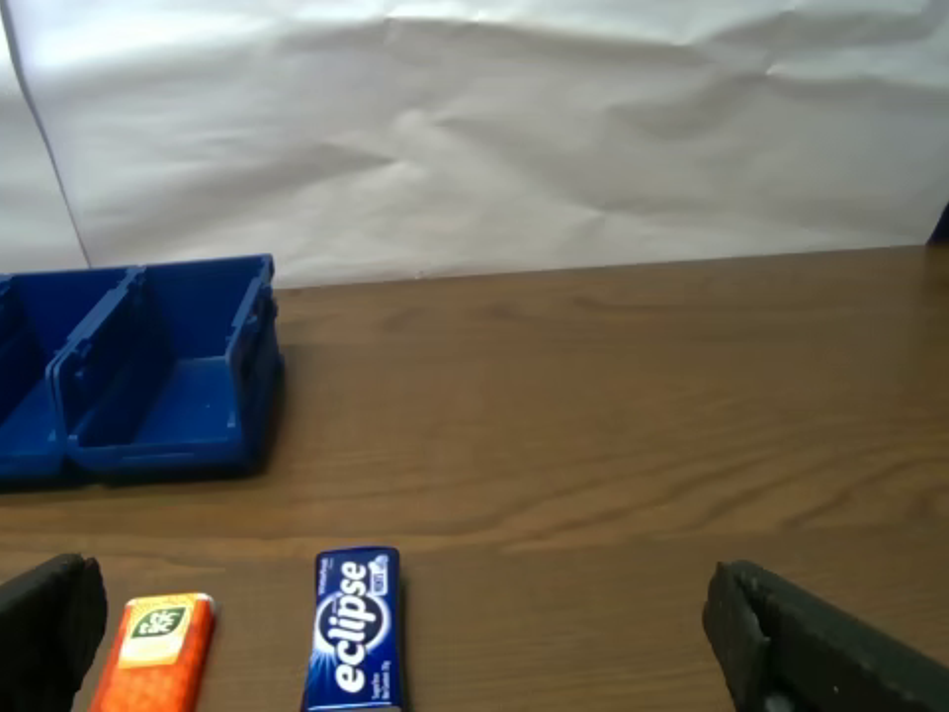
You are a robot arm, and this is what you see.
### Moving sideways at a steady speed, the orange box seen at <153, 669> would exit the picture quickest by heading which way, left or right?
left

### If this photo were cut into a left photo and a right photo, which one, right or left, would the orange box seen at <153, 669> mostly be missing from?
right

